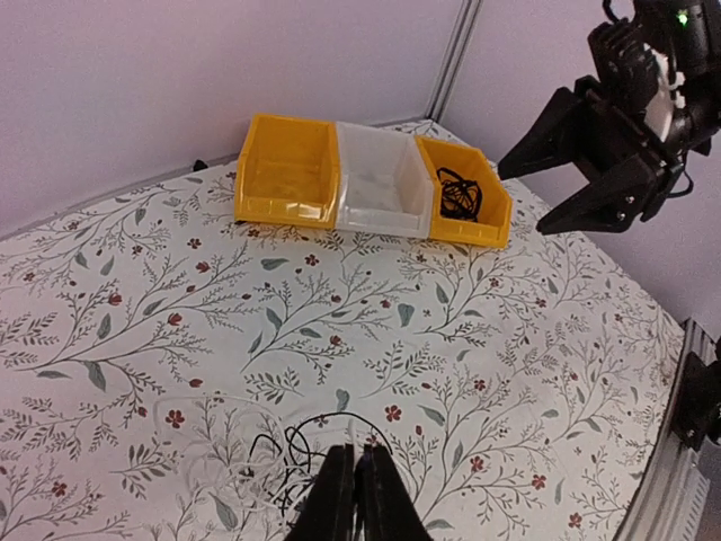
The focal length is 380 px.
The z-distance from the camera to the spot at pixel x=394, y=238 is 50.8 centimeters.
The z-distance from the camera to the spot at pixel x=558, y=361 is 42.3 centimeters.
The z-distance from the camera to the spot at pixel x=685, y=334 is 52.3 centimeters.
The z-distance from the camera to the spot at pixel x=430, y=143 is 56.8 centimeters.
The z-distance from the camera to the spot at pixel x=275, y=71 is 53.0 centimeters.
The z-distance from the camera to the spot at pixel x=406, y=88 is 75.4 centimeters.
